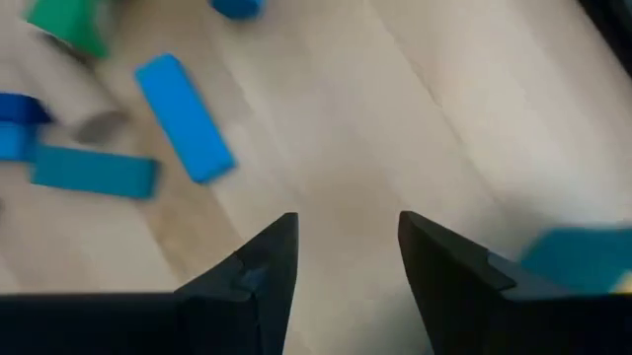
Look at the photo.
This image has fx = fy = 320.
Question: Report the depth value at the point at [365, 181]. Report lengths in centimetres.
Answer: 19.0

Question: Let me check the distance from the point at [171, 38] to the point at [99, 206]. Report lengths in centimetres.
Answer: 11.6

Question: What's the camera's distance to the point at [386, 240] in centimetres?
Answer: 18.9

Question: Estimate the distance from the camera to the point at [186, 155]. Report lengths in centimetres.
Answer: 18.5

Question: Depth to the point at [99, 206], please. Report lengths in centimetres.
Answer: 20.2

